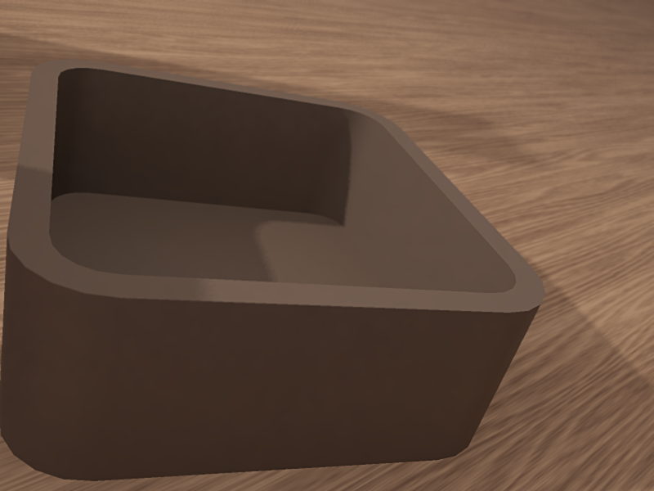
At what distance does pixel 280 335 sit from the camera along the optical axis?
0.440 feet

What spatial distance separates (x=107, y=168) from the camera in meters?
0.231

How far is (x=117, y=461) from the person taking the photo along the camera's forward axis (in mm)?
139

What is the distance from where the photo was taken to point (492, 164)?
1.268ft

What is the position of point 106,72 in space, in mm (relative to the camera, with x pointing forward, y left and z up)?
(214, 69, 54)

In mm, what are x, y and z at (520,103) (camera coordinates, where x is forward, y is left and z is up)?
(535, -152, 111)

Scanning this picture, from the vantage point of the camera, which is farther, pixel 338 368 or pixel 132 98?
pixel 132 98

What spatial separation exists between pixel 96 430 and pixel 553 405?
0.135m

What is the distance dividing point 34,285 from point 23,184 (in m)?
0.032

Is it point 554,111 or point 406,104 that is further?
point 554,111

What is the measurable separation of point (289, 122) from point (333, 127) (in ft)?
0.054

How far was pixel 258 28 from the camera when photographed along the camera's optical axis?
51.8 centimetres

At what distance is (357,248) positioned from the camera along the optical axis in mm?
251

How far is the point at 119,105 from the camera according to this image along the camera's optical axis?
0.725ft

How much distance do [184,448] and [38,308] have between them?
1.73 inches

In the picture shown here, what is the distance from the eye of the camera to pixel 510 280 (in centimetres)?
16.9

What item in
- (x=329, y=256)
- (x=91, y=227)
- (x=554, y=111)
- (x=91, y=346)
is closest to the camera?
(x=91, y=346)
